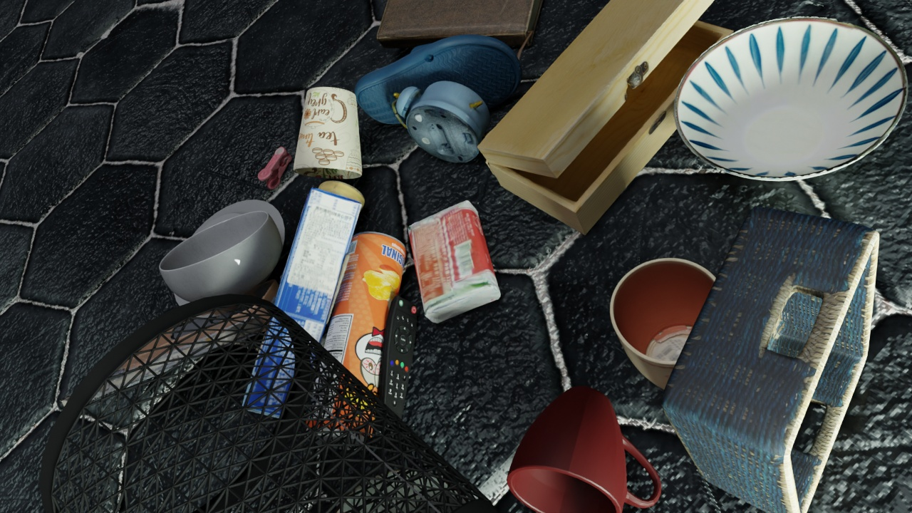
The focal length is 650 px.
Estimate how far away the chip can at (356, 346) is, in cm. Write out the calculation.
Opposite edges: (375, 232), (337, 436)
Physical span across the view ≈ 20.8 cm
Span in the image = √((375 - 337)² + (436 - 232)²) = 208 px
Depth = focal length · physical span / span in the image = 650 · 20.8 / 208 = 65.0 cm
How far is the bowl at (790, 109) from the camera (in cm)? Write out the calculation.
Opposite edges: (674, 98), (907, 98)
Physical span across the view ≈ 20.7 cm
Span in the image = 907 - 674 = 233 px
Depth = focal length · physical span / span in the image = 650 · 20.7 / 233 = 57.7 cm
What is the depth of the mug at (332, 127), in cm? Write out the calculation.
Opposite edges: (327, 86), (327, 178)
Physical span across the view ≈ 11.4 cm
Span in the image = 178 - 86 = 92 px
Depth = focal length · physical span / span in the image = 650 · 11.4 / 92 = 80.5 cm
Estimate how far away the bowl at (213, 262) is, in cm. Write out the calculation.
Opposite edges: (168, 288), (281, 234)
Physical span across the view ≈ 14.1 cm
Span in the image = √((281 - 168)² + (288 - 234)²) = 125 px
Depth = focal length · physical span / span in the image = 650 · 14.1 / 125 = 73.3 cm
